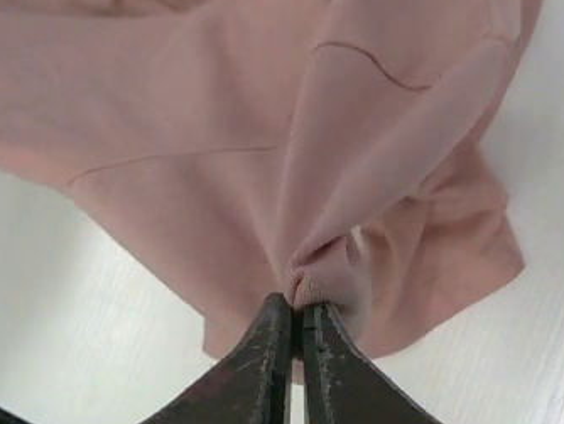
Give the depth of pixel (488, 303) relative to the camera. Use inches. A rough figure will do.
16 in

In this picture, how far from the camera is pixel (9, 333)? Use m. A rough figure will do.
0.49 m

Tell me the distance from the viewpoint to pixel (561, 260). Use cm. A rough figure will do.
38 cm

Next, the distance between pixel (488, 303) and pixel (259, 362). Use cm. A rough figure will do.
32 cm

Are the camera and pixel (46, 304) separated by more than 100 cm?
no

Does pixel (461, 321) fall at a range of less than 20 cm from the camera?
no

